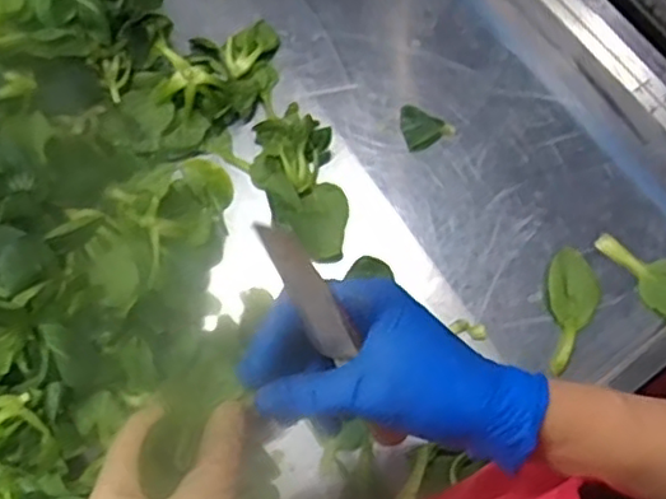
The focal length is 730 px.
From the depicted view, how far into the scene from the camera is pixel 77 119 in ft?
1.891

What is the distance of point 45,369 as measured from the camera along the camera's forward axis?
48.8 cm

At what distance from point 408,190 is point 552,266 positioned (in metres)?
0.131

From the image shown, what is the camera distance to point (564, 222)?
591 mm

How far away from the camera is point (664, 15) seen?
1.960ft

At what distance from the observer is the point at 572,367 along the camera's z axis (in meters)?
0.556

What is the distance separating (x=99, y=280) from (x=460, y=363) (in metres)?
0.292

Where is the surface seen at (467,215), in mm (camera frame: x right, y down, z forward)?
(111, -26, 602)

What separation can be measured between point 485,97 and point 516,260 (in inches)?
5.63

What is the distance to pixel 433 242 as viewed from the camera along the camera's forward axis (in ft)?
1.955

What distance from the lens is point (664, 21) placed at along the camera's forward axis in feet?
1.969

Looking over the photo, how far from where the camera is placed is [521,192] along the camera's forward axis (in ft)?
1.977

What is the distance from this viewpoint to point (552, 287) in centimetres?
57.3

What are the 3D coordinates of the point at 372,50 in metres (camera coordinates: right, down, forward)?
(0.034, -0.169, 0.647)

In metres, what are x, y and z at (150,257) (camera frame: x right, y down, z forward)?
(-0.135, 0.008, 0.545)

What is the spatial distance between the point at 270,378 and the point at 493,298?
0.272 metres
